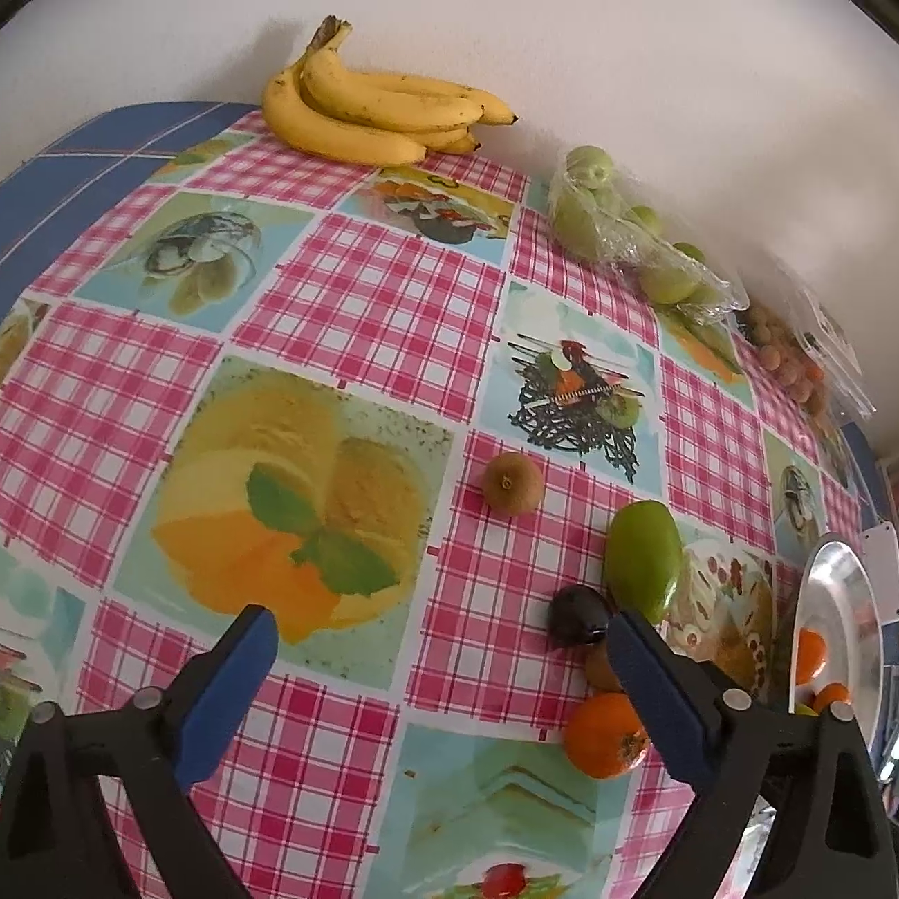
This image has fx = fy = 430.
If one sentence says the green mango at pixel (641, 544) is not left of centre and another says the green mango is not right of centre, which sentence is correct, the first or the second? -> The first.
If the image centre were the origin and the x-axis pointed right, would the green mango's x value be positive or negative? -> Positive.
